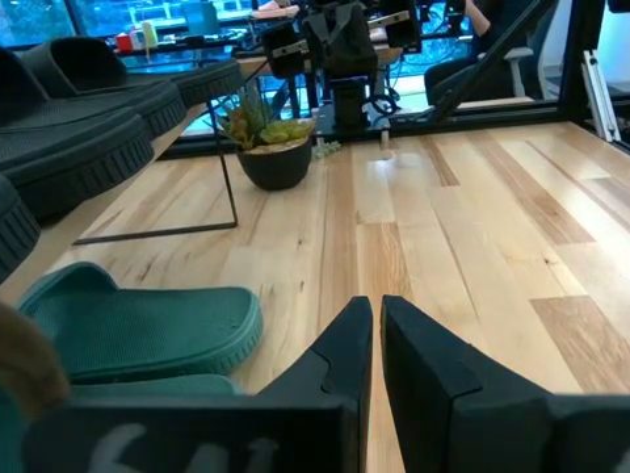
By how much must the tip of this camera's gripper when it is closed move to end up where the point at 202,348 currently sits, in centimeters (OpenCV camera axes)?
(-8.9, 5.3, 17.2)

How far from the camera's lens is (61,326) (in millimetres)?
323

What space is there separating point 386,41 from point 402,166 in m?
0.165

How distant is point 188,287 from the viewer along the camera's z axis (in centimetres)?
39.9

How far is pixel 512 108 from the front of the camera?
72.4 cm

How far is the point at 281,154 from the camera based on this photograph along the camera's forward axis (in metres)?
0.538

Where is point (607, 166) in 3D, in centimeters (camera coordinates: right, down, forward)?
(37.4, -9.0, 52.1)

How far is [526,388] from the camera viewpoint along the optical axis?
0.060 meters

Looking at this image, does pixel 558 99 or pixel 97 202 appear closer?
pixel 97 202

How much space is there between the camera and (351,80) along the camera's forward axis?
2.215 feet

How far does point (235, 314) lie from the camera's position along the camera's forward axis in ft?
1.025

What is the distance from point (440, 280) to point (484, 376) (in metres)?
0.305

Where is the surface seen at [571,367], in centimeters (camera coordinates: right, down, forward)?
(16.4, 8.3, 25.9)

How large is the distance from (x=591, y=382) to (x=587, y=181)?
32.5 cm

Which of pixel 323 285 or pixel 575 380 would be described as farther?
pixel 323 285

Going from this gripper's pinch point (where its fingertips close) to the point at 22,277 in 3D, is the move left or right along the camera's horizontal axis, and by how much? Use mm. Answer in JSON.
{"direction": "left", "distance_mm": 113}

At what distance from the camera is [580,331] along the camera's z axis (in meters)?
0.284

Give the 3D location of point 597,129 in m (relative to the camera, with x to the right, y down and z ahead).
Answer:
(0.427, -0.161, 0.614)

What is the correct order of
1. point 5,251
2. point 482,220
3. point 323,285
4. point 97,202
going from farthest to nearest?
1. point 482,220
2. point 323,285
3. point 97,202
4. point 5,251

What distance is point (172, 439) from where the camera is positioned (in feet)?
0.112

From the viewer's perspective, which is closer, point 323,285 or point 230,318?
point 230,318

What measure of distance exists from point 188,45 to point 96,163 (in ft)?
15.345

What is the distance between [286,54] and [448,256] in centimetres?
33.0

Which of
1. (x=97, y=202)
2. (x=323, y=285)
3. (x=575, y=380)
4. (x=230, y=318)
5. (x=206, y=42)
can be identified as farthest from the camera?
(x=206, y=42)

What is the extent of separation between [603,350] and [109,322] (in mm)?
350

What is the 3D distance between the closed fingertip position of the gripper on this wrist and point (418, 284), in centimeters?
26.0

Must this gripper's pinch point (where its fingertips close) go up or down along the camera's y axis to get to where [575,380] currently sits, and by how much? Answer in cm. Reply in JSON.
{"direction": "down", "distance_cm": 6.9}
